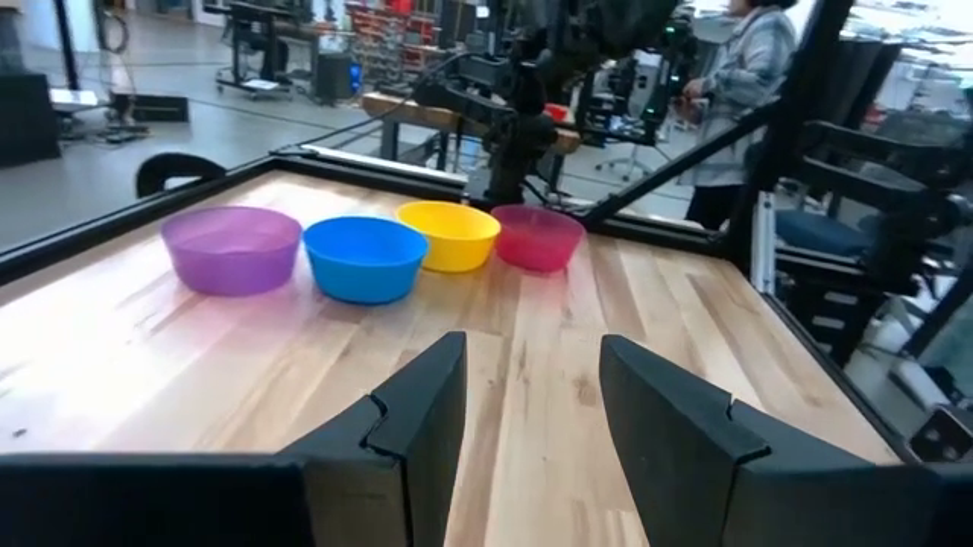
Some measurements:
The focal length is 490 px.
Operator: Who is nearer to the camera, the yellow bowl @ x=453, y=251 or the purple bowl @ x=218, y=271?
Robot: purple bowl
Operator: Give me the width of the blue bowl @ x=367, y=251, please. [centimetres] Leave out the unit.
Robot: 10.1
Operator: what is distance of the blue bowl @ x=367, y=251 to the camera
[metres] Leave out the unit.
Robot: 0.536
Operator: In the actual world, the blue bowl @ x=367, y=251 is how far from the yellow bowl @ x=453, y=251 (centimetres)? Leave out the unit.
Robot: 9.4
